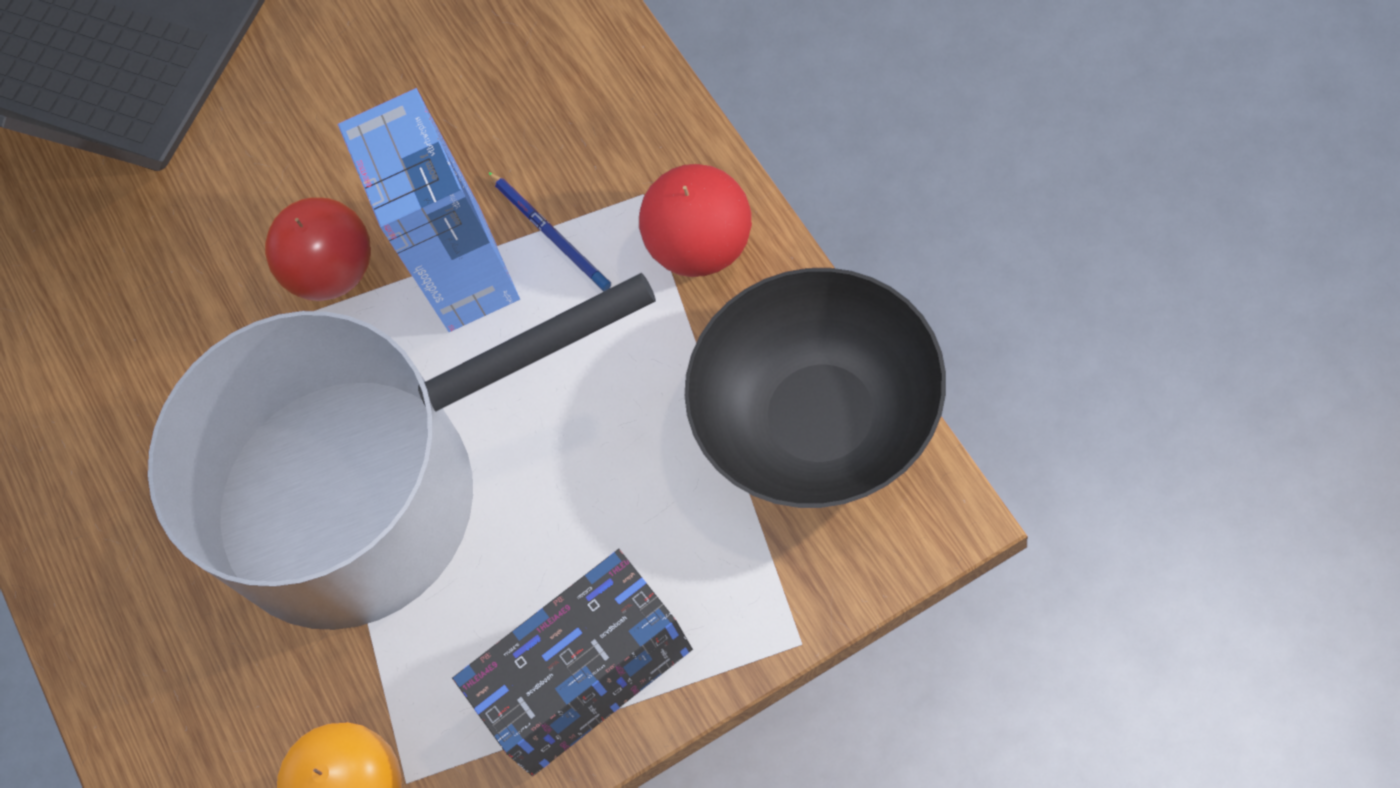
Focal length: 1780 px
### What's the additional depth of the pencil at <551, 233> compared with the box at <573, 663>?
0.7 feet

### Can you tell me whether the point at <997, 20> or the point at <526, 631> is closer to the camera?
The point at <526, 631>

### Estimate the distance from the camera to the bowl at <815, 387>.
4.2 feet

### how far away is the point at <628, 286> from the camera in this shot
3.9 feet

### Range to the point at <1202, 550>?
6.6 feet

### What's the camera depth reading for the point at <662, 785>?
6.6 feet

### How far is the point at <204, 691> from me, looking through this camera?
4.2 feet

